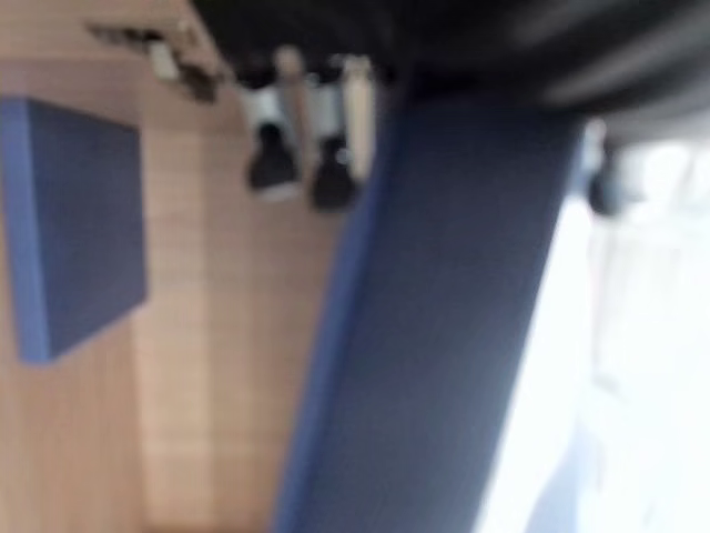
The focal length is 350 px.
Given the surface at (216,426) and the surface at (210,23), return the one closer to the camera.
the surface at (210,23)
How long would a straight line from the surface at (210,23) to the surface at (216,426) be?
around 0.513 metres
Guess how far the surface at (274,98) is from the lens.
around 0.131 metres
What's the as-the-crow-flies distance from the surface at (673,60) to the surface at (364,431)?
around 0.086 metres
